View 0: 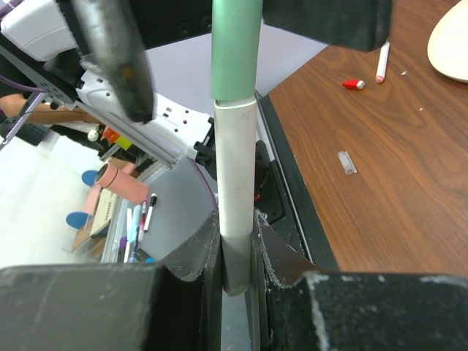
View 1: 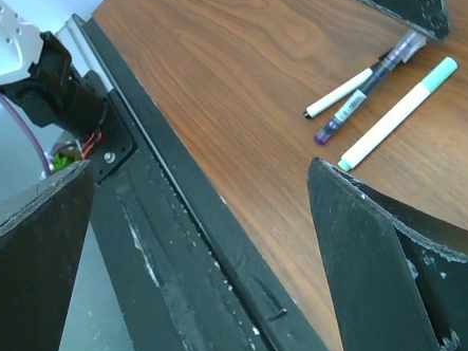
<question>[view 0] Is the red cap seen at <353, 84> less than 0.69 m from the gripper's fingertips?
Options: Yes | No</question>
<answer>Yes</answer>
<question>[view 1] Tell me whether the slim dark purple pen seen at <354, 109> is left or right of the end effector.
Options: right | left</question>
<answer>right</answer>
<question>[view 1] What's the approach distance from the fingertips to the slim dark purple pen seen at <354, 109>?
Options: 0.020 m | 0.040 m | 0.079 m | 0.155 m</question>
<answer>0.155 m</answer>
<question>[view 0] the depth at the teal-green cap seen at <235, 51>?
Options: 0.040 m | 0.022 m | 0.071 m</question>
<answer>0.071 m</answer>
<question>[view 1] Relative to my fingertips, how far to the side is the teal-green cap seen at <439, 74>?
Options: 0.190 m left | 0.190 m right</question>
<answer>0.190 m right</answer>
